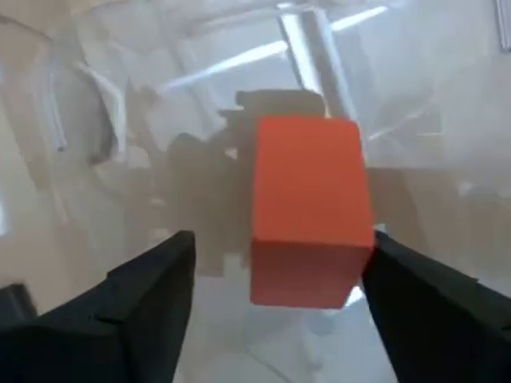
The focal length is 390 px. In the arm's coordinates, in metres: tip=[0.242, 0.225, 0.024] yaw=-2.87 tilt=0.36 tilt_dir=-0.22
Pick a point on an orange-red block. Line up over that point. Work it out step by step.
Orange-red block: at (312, 218)
Spot straight below the gripper: (285, 243)
Offset right in the picture ≈ 0.009 m
Offset up in the picture ≈ 0.011 m
Picture right, in the arm's axes = (cos(yaw), sin(yaw)) = (cos(-2.87), sin(-2.87)) = (-0.963, -0.268)
Picture up, in the arm's axes = (-sin(yaw), cos(yaw)) = (0.268, -0.963)
Move = offset right * picture right + offset up * picture up = 0.009 * (-0.963, -0.268) + 0.011 * (0.268, -0.963) = (-0.006, -0.013) m
Goal = tip + move = (0.242, 0.225) + (-0.006, -0.013) = (0.236, 0.212) m
Distance to move = sqrt((-0.006)^2 + (-0.013)^2) = 0.014 m
Lined up before moving (within 0.02 m)? 0.014 < 0.02, so yes
